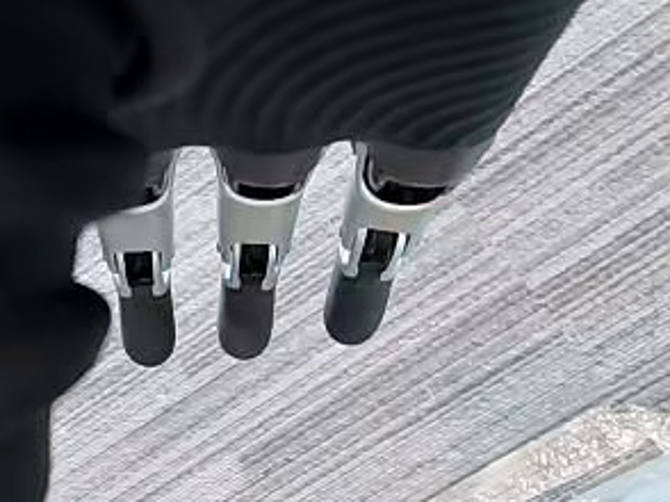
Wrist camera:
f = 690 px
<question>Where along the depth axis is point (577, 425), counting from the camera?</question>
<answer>0.544 m</answer>
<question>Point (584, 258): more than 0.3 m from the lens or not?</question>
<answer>yes</answer>
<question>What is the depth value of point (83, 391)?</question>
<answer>0.603 m</answer>
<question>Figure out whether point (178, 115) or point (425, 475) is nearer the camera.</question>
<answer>point (178, 115)</answer>
